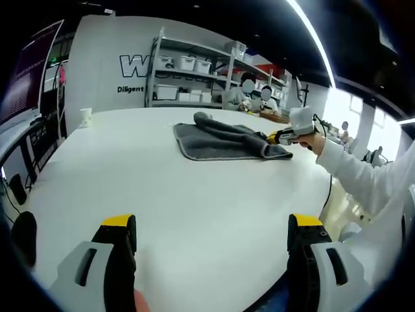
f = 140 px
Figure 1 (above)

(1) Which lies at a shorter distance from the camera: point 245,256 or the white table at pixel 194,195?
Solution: point 245,256
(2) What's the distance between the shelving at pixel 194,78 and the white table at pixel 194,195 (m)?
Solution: 3.06
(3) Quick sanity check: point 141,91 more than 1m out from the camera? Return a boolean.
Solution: true
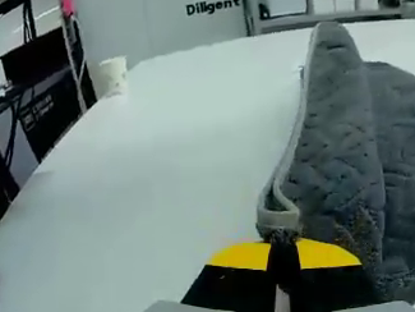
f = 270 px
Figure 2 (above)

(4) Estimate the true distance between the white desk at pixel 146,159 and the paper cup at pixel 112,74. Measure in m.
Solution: 0.38
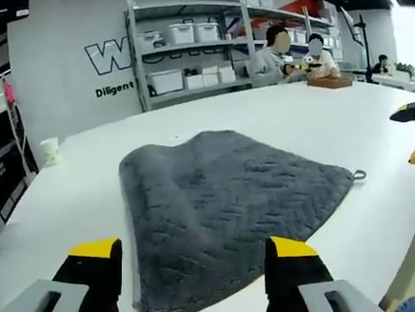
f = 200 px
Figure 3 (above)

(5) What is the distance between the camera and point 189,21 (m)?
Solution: 2.52
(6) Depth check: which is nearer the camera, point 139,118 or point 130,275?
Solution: point 130,275
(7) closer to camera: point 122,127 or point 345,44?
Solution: point 122,127
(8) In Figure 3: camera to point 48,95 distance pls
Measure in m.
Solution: 1.88
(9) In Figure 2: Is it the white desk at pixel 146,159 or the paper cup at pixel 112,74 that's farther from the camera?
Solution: paper cup
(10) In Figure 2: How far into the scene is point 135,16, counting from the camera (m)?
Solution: 2.31
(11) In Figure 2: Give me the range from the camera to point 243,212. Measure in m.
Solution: 0.20
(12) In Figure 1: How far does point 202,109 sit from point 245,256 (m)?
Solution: 1.21
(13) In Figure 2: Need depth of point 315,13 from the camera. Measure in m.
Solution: 2.05
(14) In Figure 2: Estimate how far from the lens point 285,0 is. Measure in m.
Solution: 2.02
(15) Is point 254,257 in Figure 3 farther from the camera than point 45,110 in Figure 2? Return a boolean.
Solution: false
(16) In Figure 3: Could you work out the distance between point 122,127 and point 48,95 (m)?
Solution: 2.01
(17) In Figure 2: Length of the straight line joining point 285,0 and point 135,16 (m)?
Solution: 1.42
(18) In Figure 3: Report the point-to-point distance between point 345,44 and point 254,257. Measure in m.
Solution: 5.98
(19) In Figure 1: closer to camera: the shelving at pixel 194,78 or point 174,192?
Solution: point 174,192
